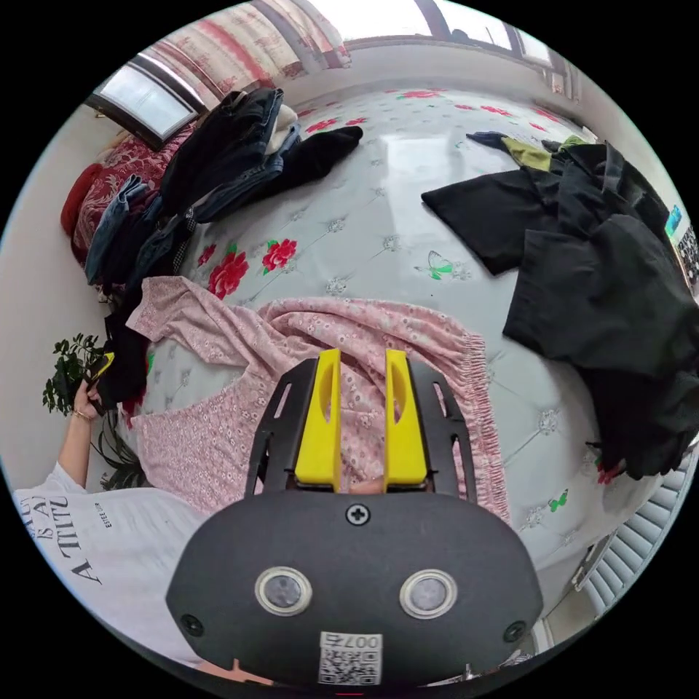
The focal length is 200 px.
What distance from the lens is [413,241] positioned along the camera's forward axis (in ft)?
0.936

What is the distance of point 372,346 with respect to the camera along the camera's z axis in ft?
0.816

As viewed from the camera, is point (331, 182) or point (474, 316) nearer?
point (474, 316)

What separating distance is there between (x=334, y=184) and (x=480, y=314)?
422 mm

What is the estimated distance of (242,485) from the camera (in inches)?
11.74

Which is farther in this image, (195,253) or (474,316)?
(195,253)

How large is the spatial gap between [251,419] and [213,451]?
0.459 ft

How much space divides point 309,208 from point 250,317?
27.3 cm

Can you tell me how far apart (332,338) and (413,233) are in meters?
0.218

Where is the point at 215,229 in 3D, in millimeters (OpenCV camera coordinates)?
(-438, -409, 499)

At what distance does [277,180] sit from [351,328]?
470mm

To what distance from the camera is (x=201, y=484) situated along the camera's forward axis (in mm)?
326

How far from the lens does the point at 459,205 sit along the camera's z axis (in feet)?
0.868

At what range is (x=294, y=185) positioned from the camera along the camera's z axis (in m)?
0.409

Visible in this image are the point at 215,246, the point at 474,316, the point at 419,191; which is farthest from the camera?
the point at 215,246

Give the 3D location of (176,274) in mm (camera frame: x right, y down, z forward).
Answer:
(-610, -287, 522)

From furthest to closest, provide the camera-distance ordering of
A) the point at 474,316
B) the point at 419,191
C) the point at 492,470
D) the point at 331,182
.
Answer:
the point at 331,182
the point at 419,191
the point at 474,316
the point at 492,470

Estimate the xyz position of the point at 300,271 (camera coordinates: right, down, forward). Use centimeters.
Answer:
(-9.1, -15.1, 34.0)

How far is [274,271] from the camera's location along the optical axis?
14.18 inches

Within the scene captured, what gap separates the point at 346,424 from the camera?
234 millimetres

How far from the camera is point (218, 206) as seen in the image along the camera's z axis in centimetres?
42.0

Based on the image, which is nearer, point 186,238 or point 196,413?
point 196,413

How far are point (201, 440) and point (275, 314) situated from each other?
319 mm
